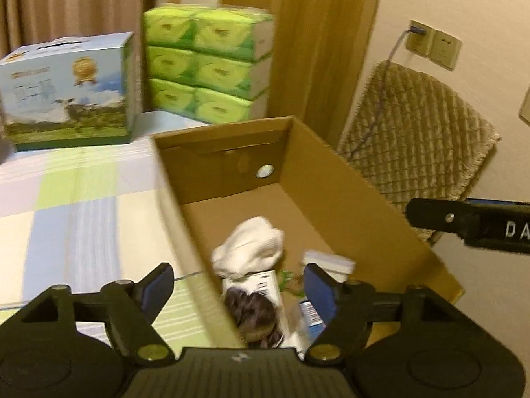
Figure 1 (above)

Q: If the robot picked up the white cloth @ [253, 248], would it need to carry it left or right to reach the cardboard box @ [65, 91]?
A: Left
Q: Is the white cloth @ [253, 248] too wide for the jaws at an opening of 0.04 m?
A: Yep
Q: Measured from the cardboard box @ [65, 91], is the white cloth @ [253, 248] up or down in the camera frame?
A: Down
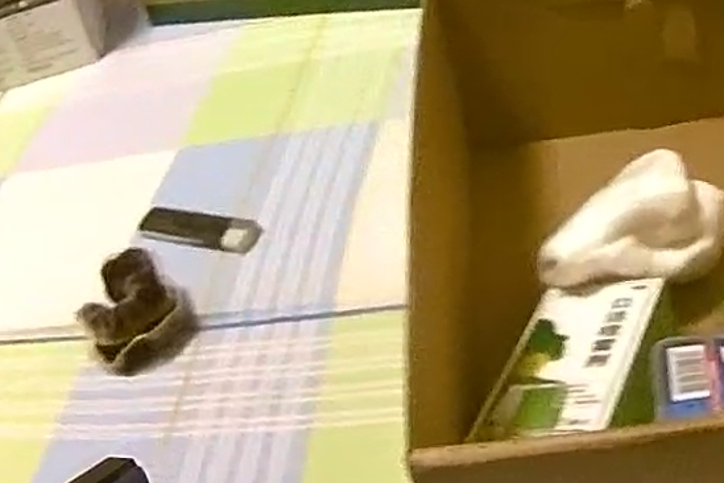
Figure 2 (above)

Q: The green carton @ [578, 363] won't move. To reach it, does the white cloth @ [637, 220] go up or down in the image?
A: Down
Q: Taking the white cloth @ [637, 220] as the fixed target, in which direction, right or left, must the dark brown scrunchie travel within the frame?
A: Right
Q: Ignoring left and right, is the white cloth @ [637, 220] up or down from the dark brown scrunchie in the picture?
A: Up
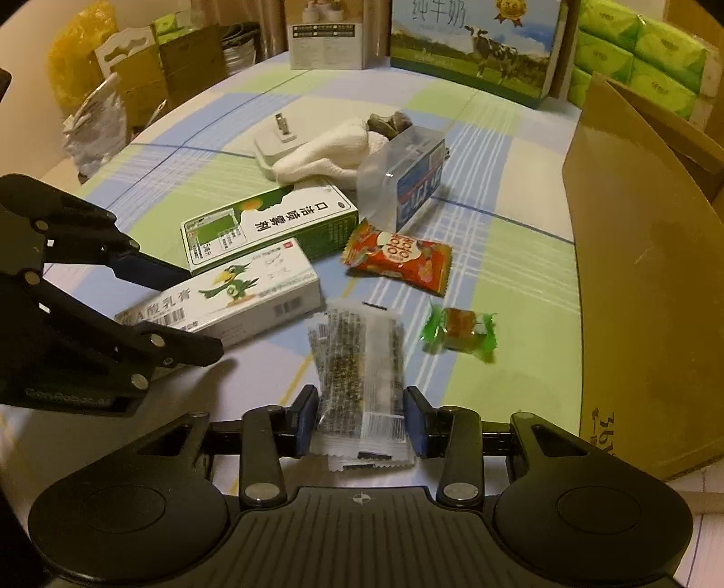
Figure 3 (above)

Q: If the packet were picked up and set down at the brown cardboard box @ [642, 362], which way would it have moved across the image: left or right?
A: Right
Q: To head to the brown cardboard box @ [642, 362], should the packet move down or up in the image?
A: Down
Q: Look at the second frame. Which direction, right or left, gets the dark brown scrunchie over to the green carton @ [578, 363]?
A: Right
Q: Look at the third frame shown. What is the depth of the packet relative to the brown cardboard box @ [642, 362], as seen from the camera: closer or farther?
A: Farther
